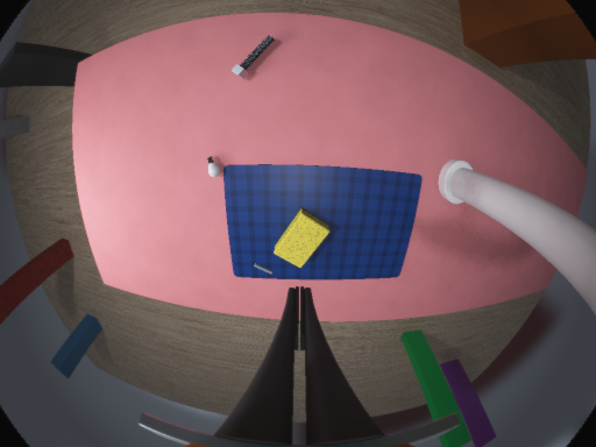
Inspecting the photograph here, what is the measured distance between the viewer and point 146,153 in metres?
0.336

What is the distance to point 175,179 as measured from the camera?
0.360 m

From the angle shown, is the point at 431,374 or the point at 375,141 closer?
the point at 375,141

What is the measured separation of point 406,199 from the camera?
376mm

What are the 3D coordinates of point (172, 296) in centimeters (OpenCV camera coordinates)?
(-32.0, 18.6, 47.1)

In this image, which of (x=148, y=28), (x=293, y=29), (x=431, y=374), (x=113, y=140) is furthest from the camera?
(x=431, y=374)

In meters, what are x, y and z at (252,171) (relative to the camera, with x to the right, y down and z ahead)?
(-0.078, -0.088, 0.356)

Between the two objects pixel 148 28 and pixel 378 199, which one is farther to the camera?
pixel 148 28

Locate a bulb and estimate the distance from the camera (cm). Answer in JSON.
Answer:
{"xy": [213, 168], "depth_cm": 33.4}

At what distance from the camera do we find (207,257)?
425 mm

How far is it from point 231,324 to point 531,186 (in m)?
2.109

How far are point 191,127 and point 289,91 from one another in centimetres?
18.0

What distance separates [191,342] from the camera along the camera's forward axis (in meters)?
1.871

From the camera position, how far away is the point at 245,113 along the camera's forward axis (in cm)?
32.0

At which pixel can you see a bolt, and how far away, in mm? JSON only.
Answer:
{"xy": [253, 57], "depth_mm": 268}

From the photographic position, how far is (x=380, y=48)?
0.271 metres

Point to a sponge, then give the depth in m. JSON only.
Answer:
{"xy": [302, 238], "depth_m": 0.367}

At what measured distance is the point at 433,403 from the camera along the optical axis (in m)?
1.044

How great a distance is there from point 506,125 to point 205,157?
667 mm
